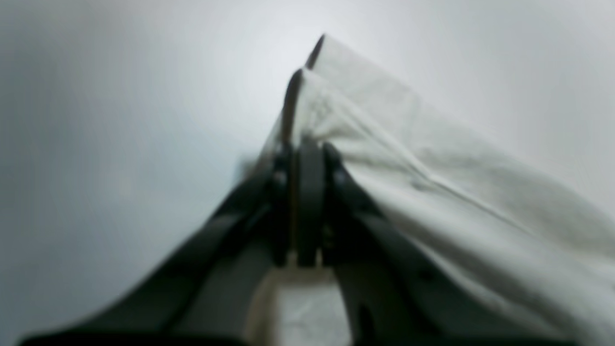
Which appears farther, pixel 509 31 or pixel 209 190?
pixel 509 31

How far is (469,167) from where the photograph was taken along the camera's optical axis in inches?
7.08

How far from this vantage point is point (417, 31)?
186 millimetres

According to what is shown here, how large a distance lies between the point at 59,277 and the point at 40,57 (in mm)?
99

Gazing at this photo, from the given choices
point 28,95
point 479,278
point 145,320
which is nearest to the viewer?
point 145,320

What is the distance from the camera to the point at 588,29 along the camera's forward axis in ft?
0.748

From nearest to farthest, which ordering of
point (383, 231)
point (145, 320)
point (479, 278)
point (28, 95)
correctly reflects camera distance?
1. point (145, 320)
2. point (383, 231)
3. point (28, 95)
4. point (479, 278)

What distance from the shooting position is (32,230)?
4.89 inches

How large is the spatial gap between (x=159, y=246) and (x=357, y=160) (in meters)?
0.107

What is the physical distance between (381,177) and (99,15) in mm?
161

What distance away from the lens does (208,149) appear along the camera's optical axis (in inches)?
5.79

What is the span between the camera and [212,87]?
0.150 meters

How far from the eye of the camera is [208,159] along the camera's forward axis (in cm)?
14.7

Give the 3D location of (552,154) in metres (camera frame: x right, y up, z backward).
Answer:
(0.169, 0.012, -0.208)

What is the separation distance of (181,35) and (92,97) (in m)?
0.051

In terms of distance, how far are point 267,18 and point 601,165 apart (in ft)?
0.842

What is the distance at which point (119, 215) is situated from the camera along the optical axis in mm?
134

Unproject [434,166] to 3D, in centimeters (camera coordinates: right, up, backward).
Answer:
(7.4, 0.4, -17.4)

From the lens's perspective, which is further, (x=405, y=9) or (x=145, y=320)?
(x=405, y=9)

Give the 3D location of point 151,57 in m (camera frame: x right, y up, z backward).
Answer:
(-0.076, 0.056, -0.143)

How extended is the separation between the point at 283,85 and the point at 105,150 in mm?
92

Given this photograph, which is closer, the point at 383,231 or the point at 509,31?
the point at 383,231

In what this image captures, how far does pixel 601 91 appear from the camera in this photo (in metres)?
0.227
